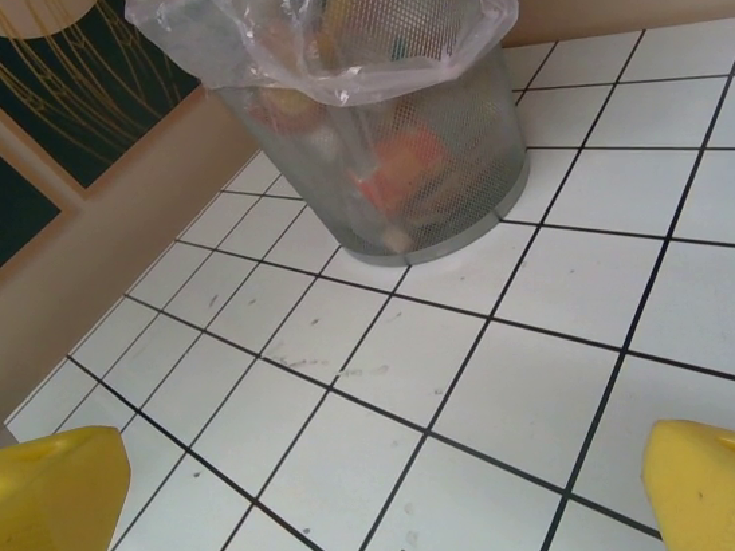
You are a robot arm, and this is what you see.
the bin at x=348, y=42 offset from gripper (L/R): 1.8 centimeters to the left
tool tip to the bin at x=348, y=42 along axis: 27.5 centimeters
the bin at x=348, y=42 vert. offset from the gripper axis, wrist cam: 4.6 centimeters up
